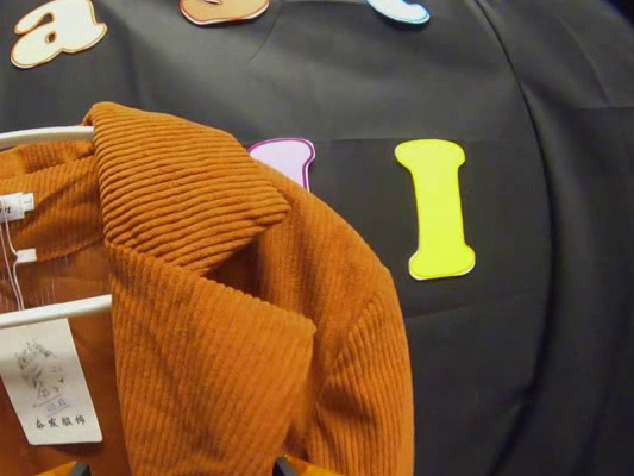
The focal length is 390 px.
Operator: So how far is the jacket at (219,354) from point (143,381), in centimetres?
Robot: 3.3
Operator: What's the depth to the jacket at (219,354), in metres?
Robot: 0.117
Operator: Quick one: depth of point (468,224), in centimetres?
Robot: 72.2
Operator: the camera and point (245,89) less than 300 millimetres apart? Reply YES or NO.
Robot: NO
